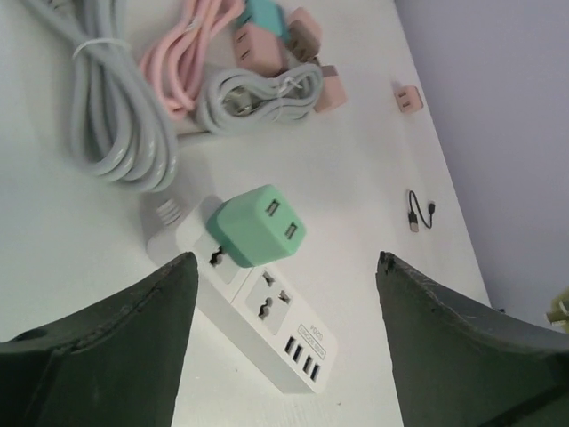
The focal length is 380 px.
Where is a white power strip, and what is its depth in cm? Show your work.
Position in the image: (251, 302)
Edges: (219, 328), (282, 276)
Apparent size = sqrt((282 - 219)^2 + (328 - 276)^2) = 82 px
Actual size: about 5.5 cm
Depth = focal length * actual size / apparent size = 380 * 5.5 / 82 = 25.5 cm
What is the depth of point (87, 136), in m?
0.215
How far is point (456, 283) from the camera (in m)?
0.618
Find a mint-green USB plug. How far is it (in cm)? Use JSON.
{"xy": [256, 226], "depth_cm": 21.0}
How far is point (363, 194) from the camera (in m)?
0.459
